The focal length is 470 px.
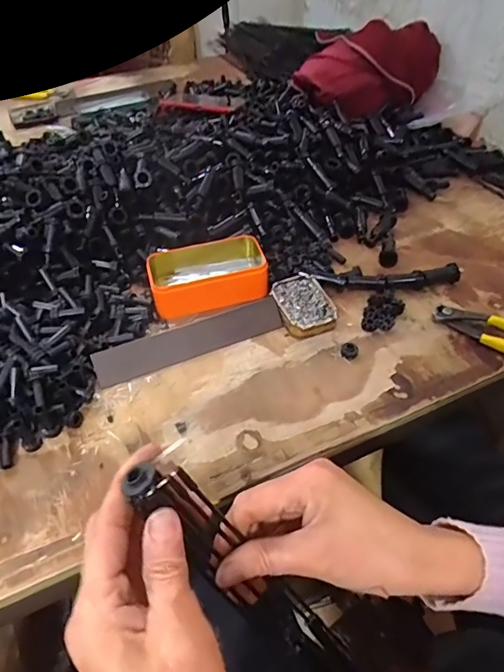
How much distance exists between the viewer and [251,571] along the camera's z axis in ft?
0.878

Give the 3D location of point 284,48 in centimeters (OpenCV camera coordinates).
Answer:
(7.8, -68.7, 111.9)

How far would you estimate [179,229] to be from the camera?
637mm

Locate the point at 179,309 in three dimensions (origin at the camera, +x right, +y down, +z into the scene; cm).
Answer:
(-8.9, -3.3, 57.6)

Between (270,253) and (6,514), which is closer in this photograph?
(6,514)

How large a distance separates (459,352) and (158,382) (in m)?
0.335

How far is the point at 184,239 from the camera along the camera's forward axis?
632mm

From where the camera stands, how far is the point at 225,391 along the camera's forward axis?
1.646 feet

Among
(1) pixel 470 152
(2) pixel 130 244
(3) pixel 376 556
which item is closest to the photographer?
(3) pixel 376 556

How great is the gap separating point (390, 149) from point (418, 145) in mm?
99

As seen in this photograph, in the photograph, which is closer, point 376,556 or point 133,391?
point 376,556

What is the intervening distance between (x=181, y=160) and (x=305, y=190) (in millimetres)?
186

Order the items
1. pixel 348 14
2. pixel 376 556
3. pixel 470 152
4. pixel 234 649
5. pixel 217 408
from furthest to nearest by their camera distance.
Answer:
pixel 348 14 → pixel 470 152 → pixel 217 408 → pixel 234 649 → pixel 376 556

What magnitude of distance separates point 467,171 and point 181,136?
1.475ft

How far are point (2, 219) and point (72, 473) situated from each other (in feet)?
1.164

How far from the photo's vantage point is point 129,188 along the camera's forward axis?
654 millimetres

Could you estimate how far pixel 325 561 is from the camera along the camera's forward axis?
0.267 metres

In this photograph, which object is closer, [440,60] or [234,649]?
[234,649]

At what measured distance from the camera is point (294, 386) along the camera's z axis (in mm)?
502

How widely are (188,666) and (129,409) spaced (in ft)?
1.021

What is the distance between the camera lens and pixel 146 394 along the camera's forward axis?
1.635ft

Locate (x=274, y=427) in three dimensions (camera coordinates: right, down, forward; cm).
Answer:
(2.3, 9.2, 46.9)

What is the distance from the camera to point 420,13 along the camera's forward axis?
826 mm
